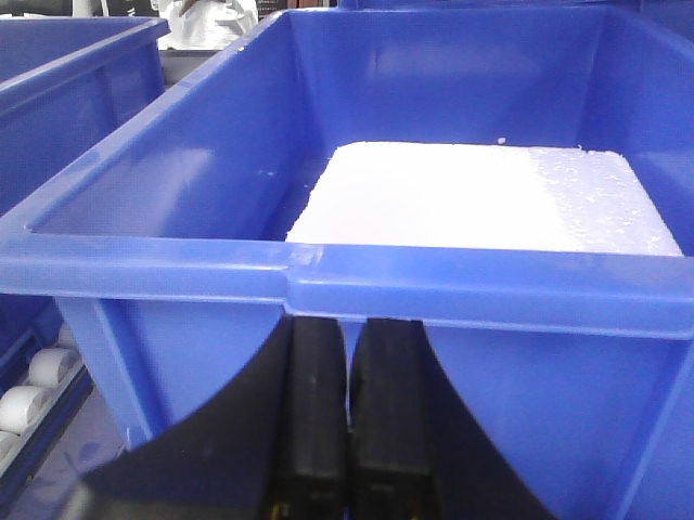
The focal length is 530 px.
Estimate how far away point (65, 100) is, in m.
0.443
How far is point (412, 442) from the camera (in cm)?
7.6
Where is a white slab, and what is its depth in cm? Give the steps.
Position in the image: (489, 195)
Edges: (311, 190), (653, 203)
Apparent size = sqrt((653 - 311)^2 + (203 - 190)^2) = 342 px
Real size ≈ 27.2 cm
Depth = focal length * real size / apparent size = 530 * 27.2 / 342 = 42.2 cm
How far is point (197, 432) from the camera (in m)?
0.072
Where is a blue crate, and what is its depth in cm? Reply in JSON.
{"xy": [324, 271], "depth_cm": 15.4}
